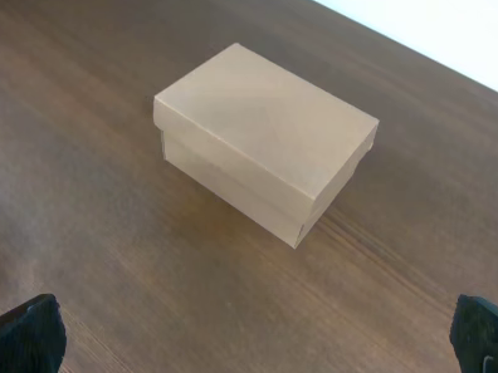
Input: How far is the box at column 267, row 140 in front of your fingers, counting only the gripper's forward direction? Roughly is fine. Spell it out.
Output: twelve inches
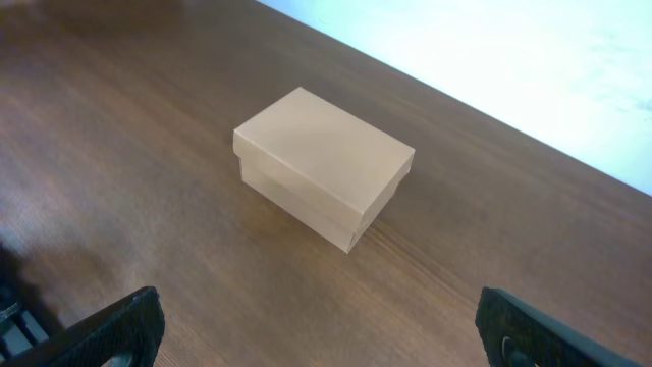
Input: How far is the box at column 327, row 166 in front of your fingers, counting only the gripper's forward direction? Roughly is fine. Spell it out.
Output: twelve inches
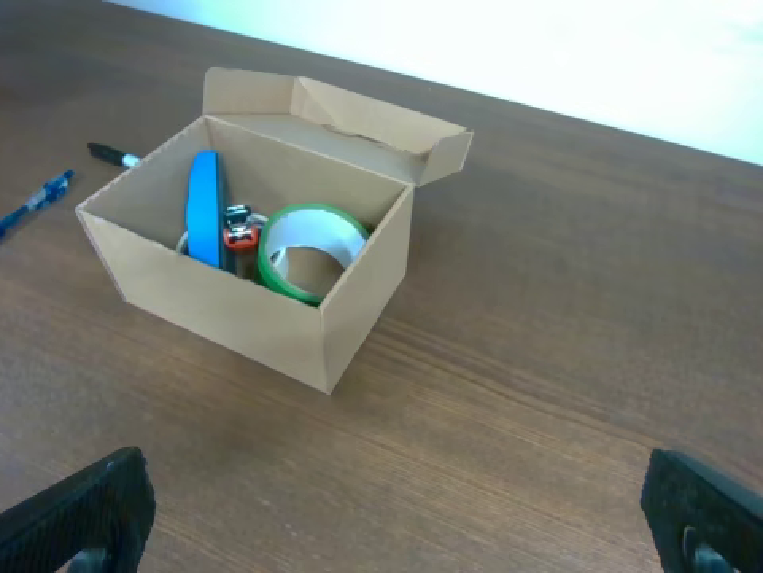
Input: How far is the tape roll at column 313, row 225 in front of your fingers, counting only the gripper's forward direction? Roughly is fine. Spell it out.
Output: thirteen inches
